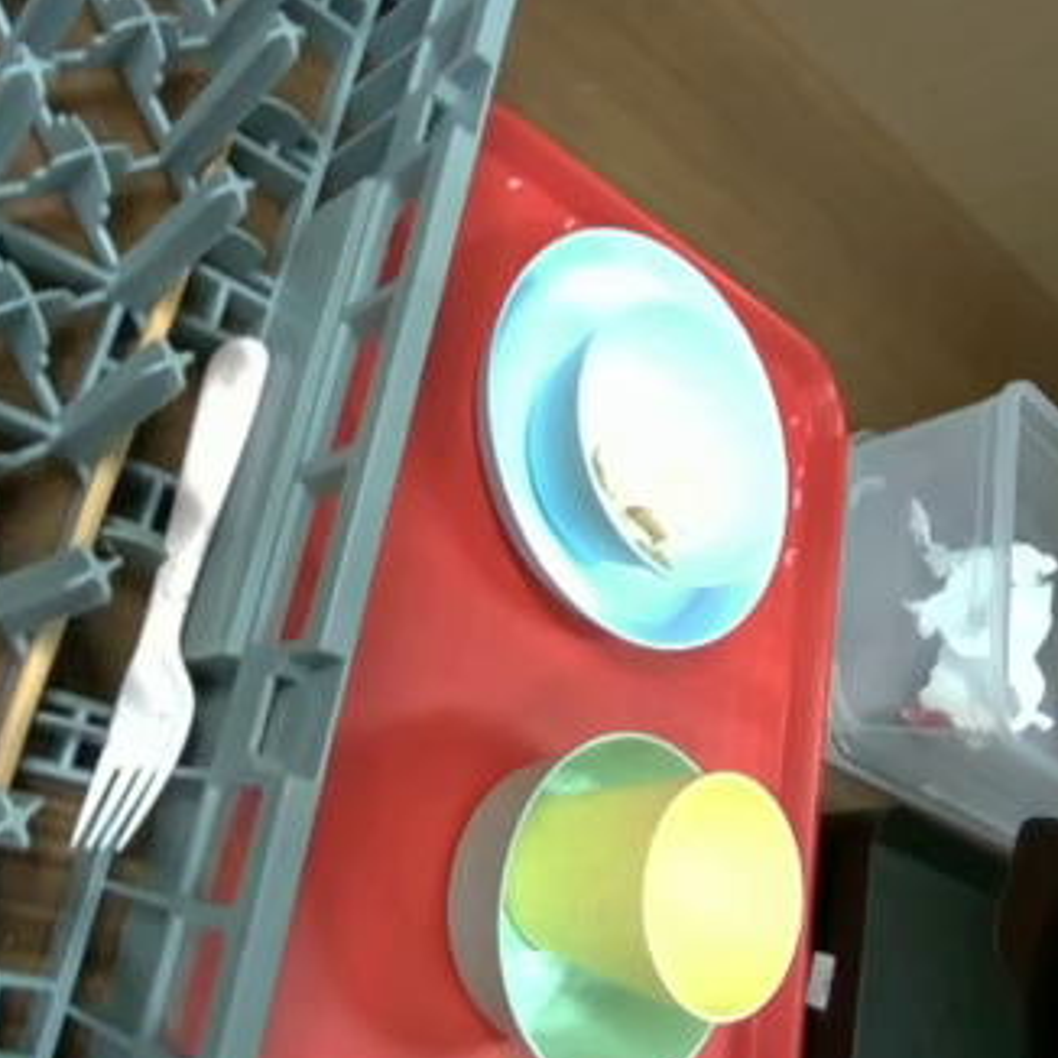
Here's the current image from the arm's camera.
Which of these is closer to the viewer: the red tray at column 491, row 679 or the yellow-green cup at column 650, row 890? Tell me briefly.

The yellow-green cup is closest.

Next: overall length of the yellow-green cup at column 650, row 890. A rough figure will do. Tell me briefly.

Best guess, 10 centimetres.

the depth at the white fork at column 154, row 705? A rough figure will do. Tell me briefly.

Estimated at 28 centimetres.

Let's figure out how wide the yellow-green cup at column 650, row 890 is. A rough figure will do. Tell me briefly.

My estimate is 6 centimetres.

